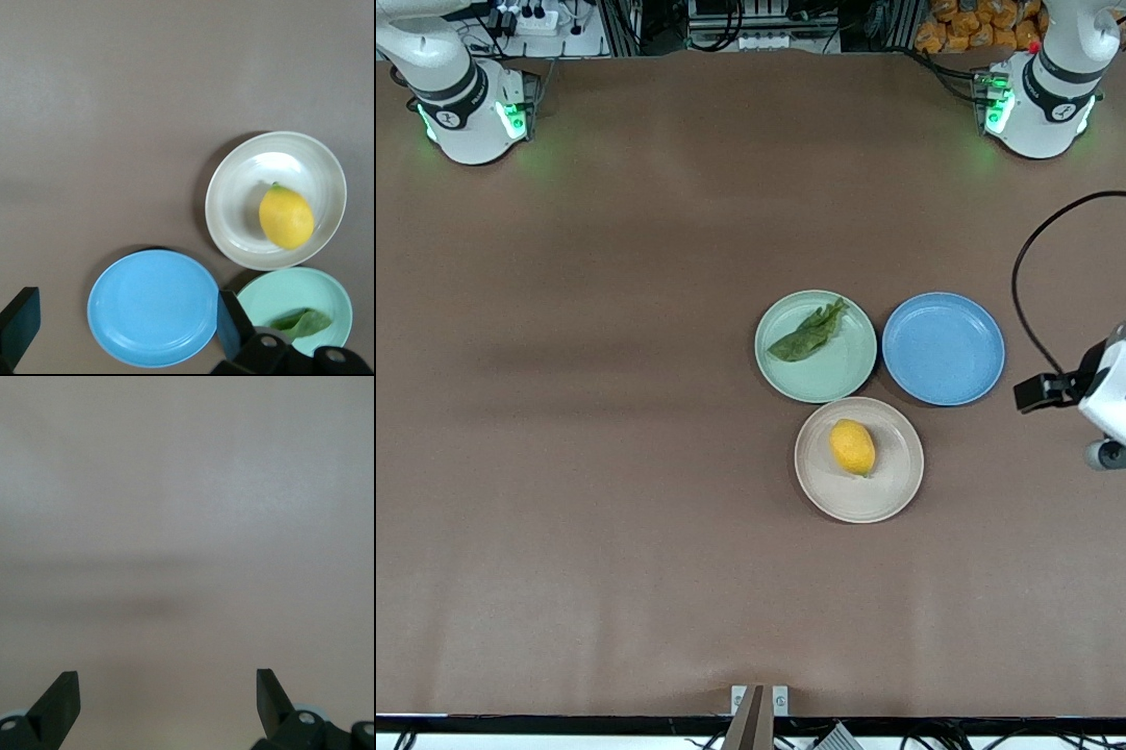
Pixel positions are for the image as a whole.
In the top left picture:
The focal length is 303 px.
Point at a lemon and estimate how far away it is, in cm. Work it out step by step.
Position in the image: (285, 217)
Opposite edges: (270, 241), (301, 195)
Apparent span = √((301 − 270)² + (241 − 195)²) = 55 px
Actual span ≈ 7.3 cm
Depth = focal length × actual span ÷ apparent span = 303 × 7.3 ÷ 55 = 40.2 cm
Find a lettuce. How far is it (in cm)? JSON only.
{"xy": [300, 321], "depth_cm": 46.3}
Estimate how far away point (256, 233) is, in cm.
43.8
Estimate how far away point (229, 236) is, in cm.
43.5
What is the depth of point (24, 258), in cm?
44.8
